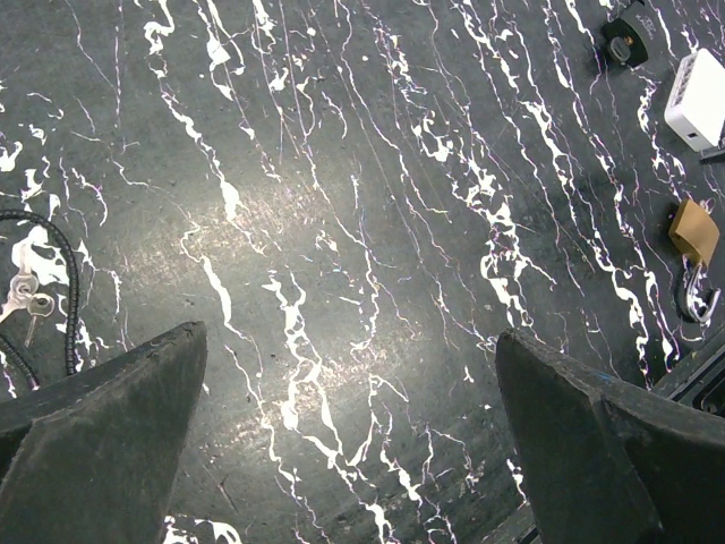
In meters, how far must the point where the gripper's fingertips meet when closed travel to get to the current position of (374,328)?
0.243

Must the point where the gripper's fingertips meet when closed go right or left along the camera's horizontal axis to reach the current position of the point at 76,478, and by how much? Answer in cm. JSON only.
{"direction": "left", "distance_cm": 4.4}

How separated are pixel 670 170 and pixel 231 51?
500 mm

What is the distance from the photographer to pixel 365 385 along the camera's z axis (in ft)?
1.256

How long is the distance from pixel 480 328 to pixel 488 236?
0.084 m

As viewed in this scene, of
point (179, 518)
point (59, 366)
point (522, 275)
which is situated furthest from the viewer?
point (522, 275)

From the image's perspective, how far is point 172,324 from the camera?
12.92 inches

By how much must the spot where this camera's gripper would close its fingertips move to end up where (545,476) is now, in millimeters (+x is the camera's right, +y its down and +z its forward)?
(46, 27, -39)

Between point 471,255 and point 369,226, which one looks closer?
point 369,226

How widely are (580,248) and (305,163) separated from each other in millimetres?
294

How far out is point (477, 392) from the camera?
0.427 metres

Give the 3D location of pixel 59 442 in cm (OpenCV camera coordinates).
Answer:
(-4.8, 2.7, 7.6)

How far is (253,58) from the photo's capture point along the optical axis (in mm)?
370

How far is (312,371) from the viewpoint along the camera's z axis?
36.6 cm

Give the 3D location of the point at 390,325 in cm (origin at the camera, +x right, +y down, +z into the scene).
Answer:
(2.2, 4.4, 39.7)

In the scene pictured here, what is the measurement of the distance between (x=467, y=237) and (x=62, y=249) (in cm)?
31.2

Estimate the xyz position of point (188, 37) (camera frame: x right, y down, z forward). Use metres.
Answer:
(-0.125, -0.168, 0.351)

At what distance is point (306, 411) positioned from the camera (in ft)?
1.186

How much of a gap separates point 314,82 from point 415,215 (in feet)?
0.443

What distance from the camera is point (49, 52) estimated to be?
12.27 inches

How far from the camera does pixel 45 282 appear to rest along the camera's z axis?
29.9cm

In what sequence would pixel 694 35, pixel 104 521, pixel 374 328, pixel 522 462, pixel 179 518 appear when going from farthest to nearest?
pixel 694 35 > pixel 374 328 > pixel 179 518 > pixel 522 462 > pixel 104 521

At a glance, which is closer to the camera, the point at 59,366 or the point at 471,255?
the point at 59,366

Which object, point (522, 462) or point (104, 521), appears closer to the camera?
point (104, 521)

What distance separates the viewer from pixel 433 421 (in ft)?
1.332

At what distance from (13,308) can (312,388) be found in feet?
0.654

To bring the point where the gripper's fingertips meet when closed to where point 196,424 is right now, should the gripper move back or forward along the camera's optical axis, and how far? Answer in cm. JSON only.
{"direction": "forward", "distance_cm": 17.9}
